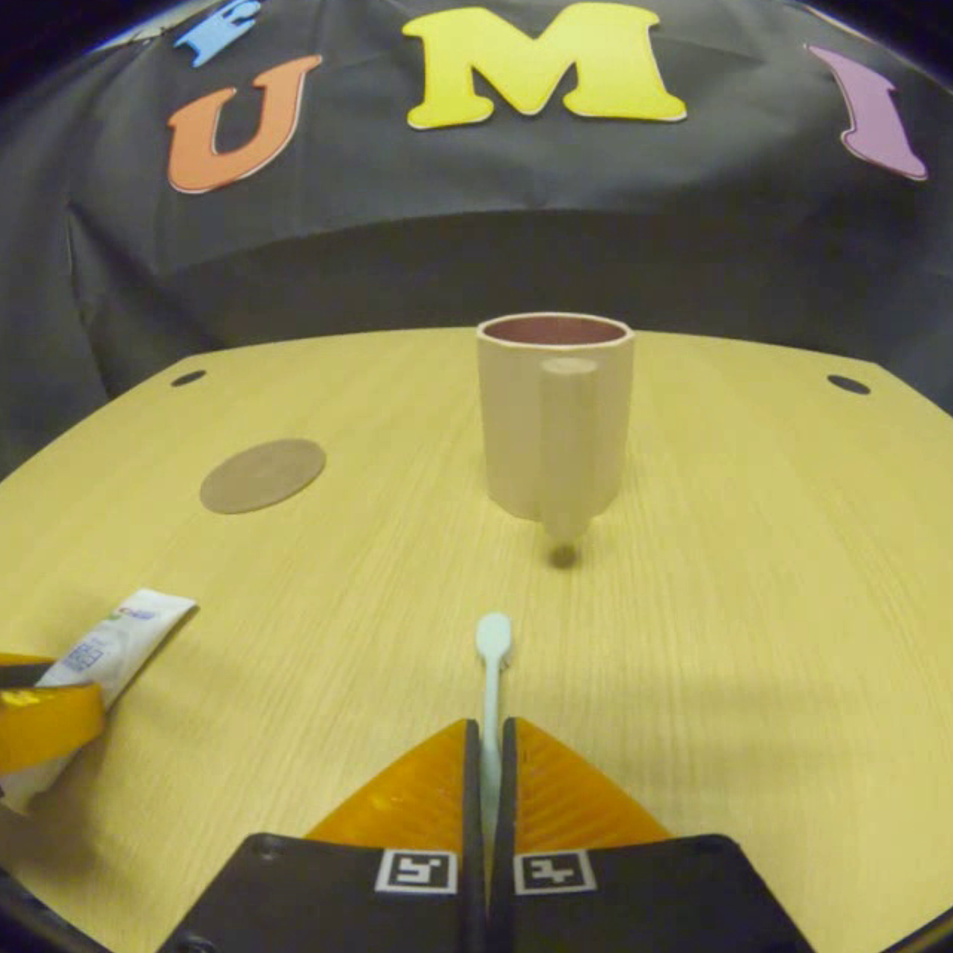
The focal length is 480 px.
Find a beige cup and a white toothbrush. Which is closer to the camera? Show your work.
Beige cup: at (549, 384), depth: about 16.4 cm
White toothbrush: at (495, 626), depth: about 19.2 cm
Comparison: 16.4 < 19.2
Answer: beige cup
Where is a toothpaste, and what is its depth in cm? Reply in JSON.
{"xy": [106, 659], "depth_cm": 16.7}
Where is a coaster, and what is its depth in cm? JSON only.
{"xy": [271, 470], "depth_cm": 31.4}
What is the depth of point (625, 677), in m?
0.173
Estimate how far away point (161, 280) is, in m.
0.570
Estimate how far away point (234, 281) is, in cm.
56.8
